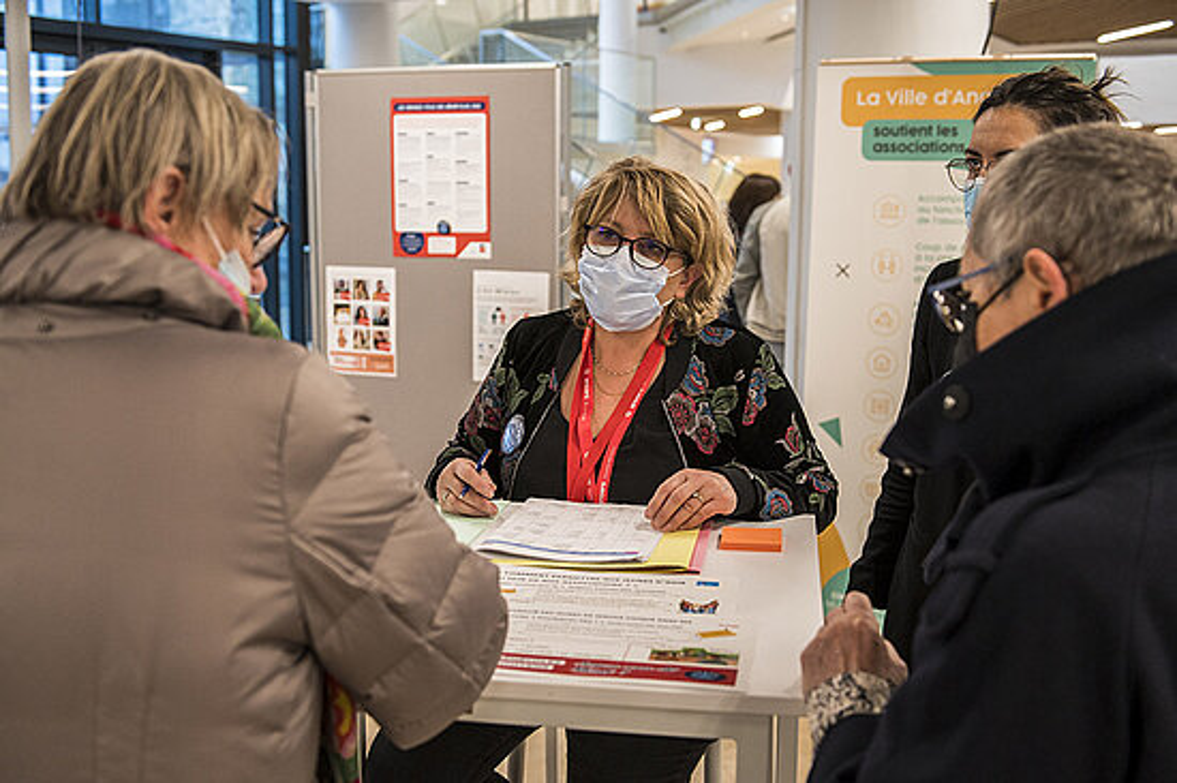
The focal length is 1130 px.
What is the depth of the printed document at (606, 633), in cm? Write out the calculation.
Edges: (509, 619), (743, 633)
Physical size ≈ 32.6 cm
Apparent size = sqrt((743 - 509)^2 + (633 - 619)^2) = 234 px
Distance from the camera = focal length * physical size / apparent size = 1130 * 32.6 / 234 = 157.4 cm
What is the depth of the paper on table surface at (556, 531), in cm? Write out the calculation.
Edges: (487, 526), (659, 537)
Physical size ≈ 30.2 cm
Apparent size = sqrt((659 - 487)^2 + (537 - 526)^2) = 172 px
Distance from the camera = focal length * physical size / apparent size = 1130 * 30.2 / 172 = 198.4 cm
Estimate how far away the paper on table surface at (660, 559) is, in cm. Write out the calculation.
Edges: (497, 562), (707, 537)
Physical size ≈ 34.4 cm
Apparent size = sqrt((707 - 497)^2 + (562 - 537)^2) = 211 px
Distance from the camera = focal length * physical size / apparent size = 1130 * 34.4 / 211 = 184.2 cm
